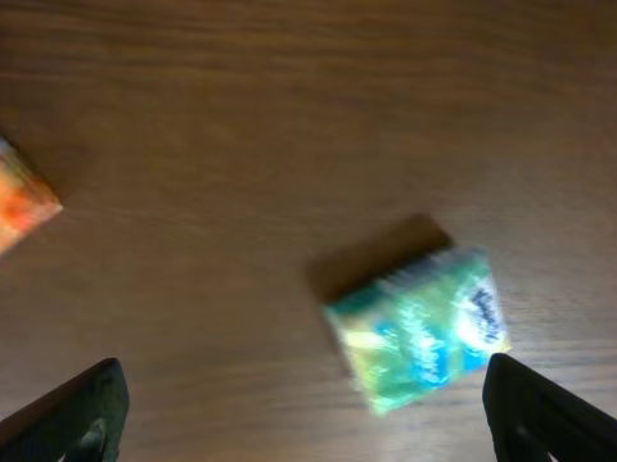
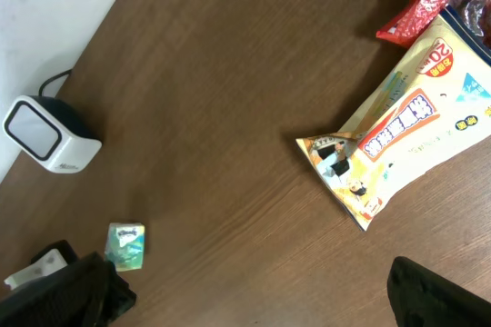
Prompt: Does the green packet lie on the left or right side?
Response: left

